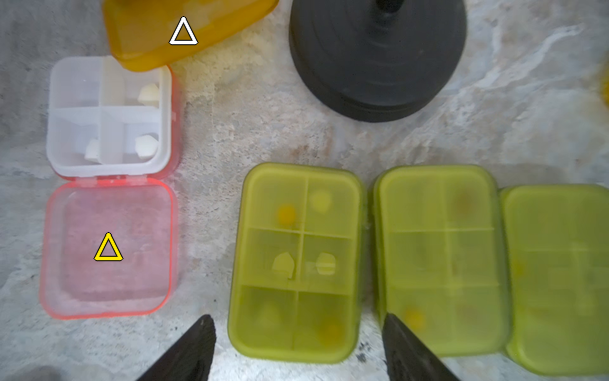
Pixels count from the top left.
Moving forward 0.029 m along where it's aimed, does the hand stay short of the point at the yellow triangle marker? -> yes
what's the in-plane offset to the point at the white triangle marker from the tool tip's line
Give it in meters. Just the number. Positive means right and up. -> (-0.066, 0.116)
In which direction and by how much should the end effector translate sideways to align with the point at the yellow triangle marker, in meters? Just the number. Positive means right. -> -0.117
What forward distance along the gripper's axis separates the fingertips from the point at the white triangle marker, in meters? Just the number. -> 0.090
